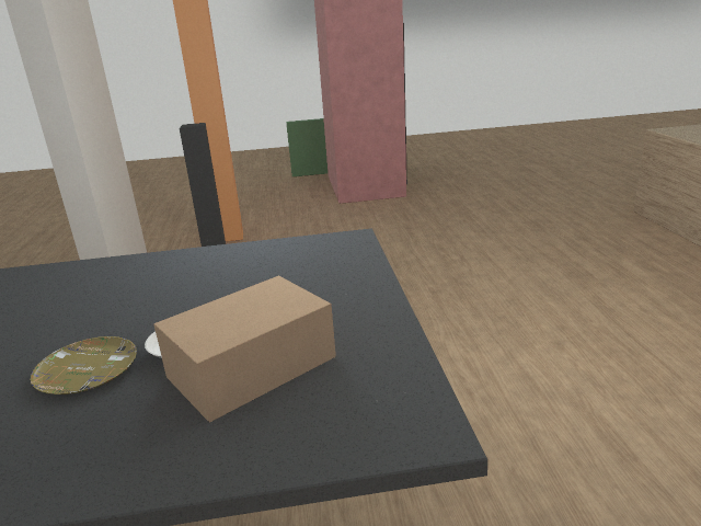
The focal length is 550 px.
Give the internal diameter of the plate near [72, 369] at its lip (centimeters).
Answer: 15.7
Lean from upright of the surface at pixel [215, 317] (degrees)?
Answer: 90
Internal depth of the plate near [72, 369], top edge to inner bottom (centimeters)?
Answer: 0.9
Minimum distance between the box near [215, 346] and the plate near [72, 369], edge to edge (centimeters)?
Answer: 6.8
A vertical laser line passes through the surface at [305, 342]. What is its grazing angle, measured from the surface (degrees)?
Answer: 0
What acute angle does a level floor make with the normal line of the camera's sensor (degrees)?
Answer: 24
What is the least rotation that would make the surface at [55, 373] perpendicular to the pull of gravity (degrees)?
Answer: 0
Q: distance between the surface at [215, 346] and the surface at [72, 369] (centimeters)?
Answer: 31.0
